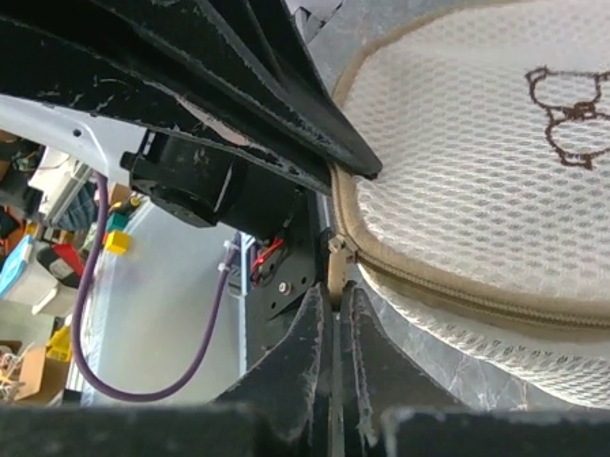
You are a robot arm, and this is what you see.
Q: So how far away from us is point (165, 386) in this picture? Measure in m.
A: 0.613 metres
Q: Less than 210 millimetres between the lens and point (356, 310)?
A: yes
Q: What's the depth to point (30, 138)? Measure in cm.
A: 43.4 centimetres
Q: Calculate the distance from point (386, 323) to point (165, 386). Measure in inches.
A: 12.5 inches
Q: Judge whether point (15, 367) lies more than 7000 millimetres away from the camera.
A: no
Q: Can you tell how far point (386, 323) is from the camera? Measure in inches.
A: 15.1 inches
